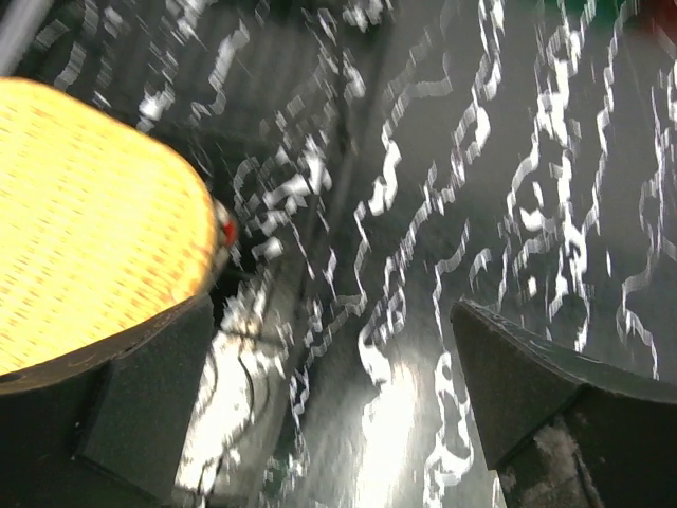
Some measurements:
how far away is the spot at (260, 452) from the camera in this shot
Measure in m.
0.258 meters from the camera.
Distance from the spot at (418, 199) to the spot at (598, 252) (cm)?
That's roughly 13.4 centimeters.
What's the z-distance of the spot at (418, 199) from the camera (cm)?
29.4 centimeters from the camera.
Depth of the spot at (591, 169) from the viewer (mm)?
The depth is 305 millimeters.
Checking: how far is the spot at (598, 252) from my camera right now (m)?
0.293 meters from the camera.
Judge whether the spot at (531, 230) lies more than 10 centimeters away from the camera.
Yes
